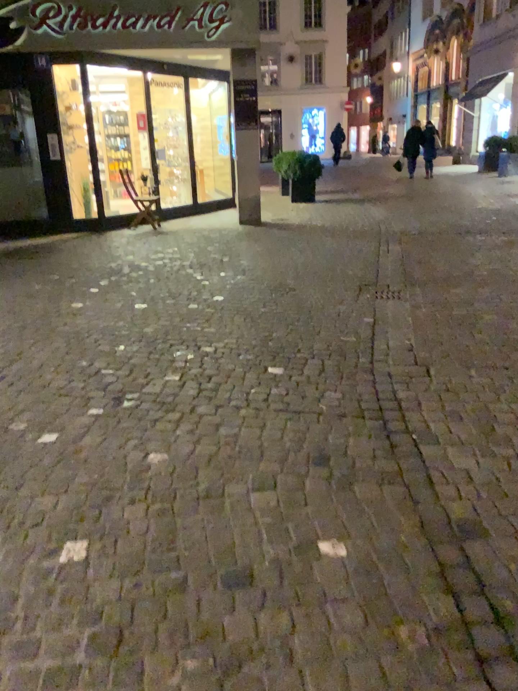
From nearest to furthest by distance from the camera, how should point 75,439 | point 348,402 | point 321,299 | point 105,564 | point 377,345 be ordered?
point 105,564
point 75,439
point 348,402
point 377,345
point 321,299

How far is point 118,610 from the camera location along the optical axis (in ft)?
5.47

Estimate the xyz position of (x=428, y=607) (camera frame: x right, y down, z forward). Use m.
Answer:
(0.50, 0.79, 1.68)

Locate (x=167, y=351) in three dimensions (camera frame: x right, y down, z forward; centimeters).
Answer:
(-59, 9, 374)

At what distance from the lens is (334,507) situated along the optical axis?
2.15m

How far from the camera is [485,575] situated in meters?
1.81

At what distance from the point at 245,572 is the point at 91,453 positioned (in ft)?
3.27

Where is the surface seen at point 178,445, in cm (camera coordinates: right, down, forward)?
(-36, 48, 257)

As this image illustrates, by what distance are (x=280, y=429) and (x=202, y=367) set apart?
0.91 m

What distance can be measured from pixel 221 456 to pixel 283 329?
179cm

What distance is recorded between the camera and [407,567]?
1843mm

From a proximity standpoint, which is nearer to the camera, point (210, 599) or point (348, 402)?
point (210, 599)

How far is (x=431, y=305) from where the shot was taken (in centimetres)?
454

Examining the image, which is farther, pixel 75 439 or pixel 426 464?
pixel 75 439

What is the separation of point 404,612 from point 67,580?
3.37 ft

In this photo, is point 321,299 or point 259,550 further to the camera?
point 321,299

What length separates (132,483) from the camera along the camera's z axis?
2285 mm

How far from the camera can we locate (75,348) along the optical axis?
3.78m

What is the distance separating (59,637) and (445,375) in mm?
2452

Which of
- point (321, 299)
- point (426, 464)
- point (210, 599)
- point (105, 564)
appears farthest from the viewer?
point (321, 299)

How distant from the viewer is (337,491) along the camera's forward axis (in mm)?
2248

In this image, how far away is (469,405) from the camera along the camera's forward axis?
2.92m

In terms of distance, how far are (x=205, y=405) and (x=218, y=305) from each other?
187 centimetres
